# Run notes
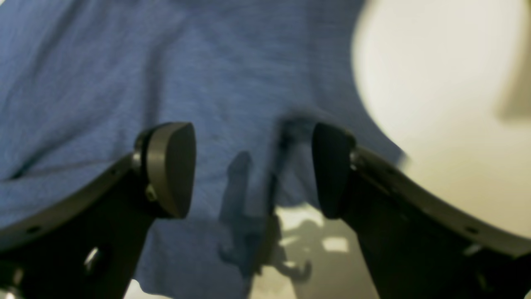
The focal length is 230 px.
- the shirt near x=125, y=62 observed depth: 21.2 cm.
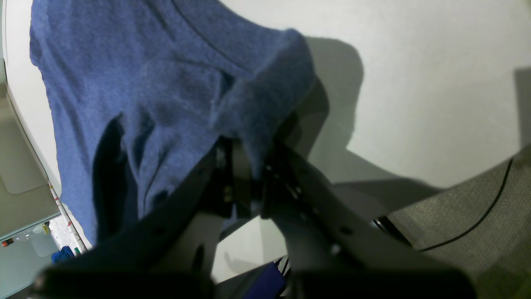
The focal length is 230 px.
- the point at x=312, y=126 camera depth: 13.0 cm.
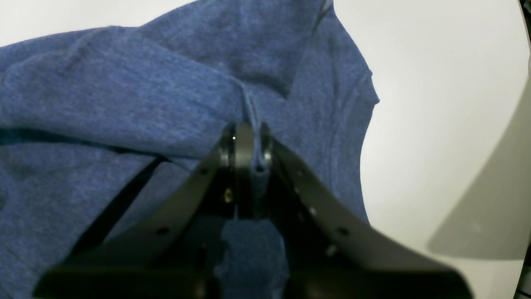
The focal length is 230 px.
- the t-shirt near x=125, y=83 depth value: 13.4 cm.
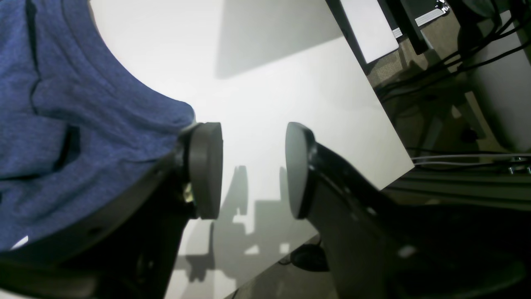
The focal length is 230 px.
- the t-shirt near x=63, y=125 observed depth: 17.2 cm.
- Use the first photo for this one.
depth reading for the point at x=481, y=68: 15.7 cm.
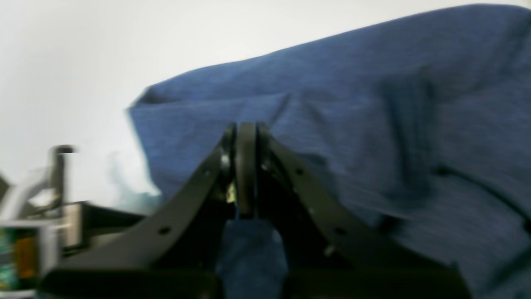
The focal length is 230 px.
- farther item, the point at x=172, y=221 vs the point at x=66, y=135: The point at x=66, y=135.
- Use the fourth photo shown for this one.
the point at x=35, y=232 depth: 17.6 cm.
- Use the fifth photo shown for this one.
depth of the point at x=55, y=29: 21.7 cm.
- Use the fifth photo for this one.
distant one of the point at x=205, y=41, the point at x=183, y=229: The point at x=205, y=41.
